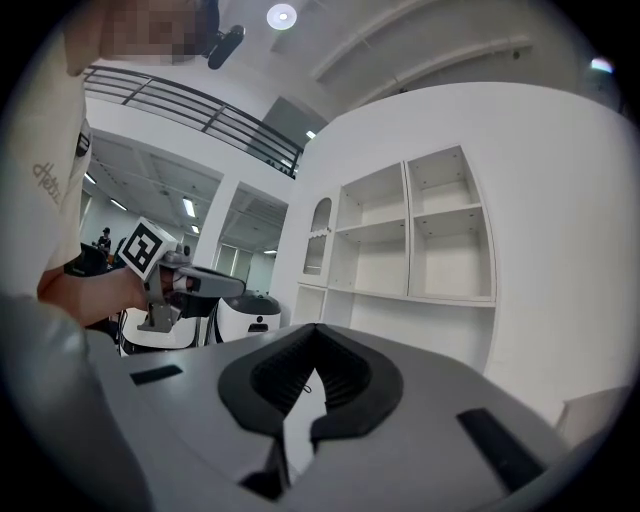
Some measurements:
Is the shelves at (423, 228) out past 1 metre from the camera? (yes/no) no
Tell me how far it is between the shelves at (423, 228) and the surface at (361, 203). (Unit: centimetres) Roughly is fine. about 55 centimetres
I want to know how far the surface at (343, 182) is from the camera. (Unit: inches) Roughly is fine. about 52 inches
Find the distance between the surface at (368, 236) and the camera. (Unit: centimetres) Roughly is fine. about 84 centimetres
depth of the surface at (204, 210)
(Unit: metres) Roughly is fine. about 3.31 metres
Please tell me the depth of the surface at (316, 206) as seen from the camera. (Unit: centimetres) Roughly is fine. about 108 centimetres
